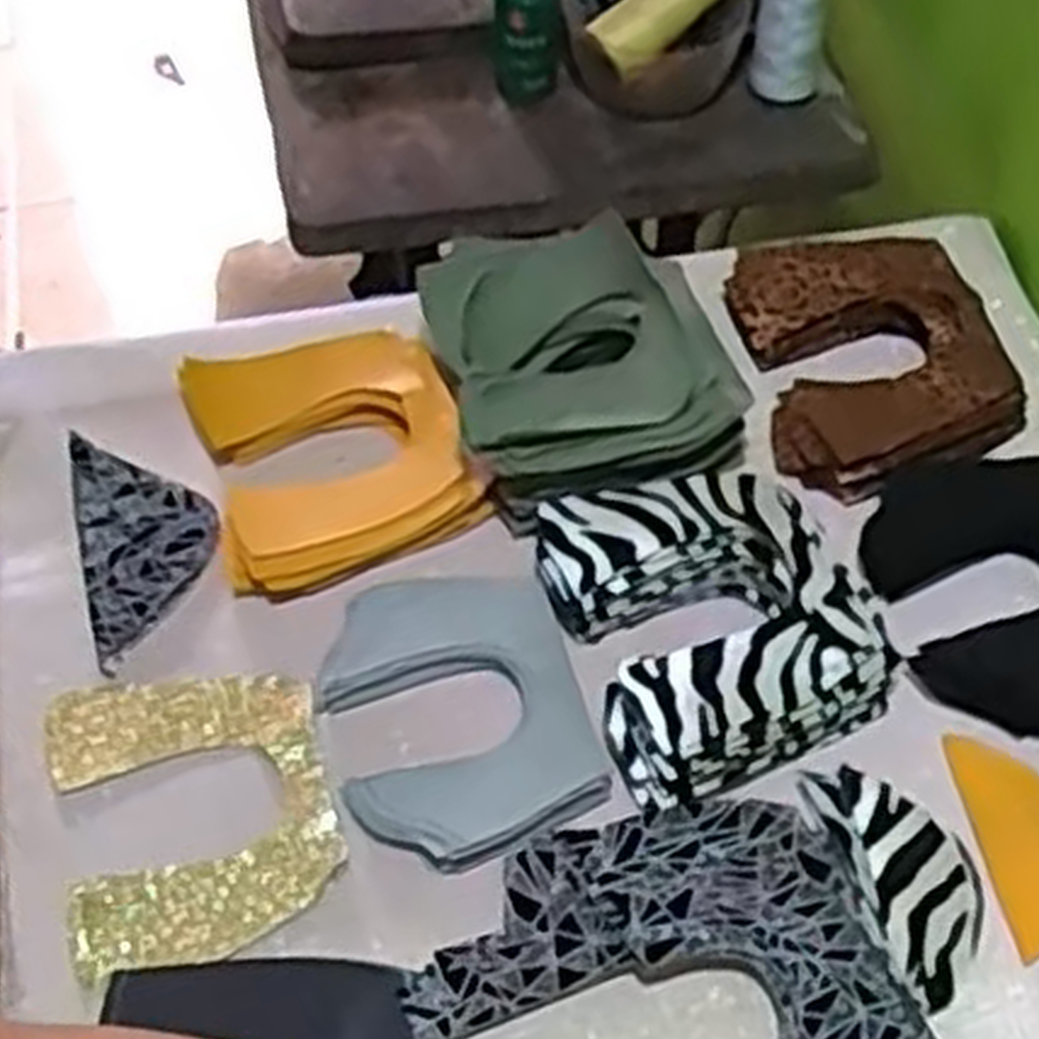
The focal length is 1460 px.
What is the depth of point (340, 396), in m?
0.761
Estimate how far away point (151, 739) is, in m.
0.667
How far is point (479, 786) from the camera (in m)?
0.684
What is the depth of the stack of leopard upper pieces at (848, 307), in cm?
81.7
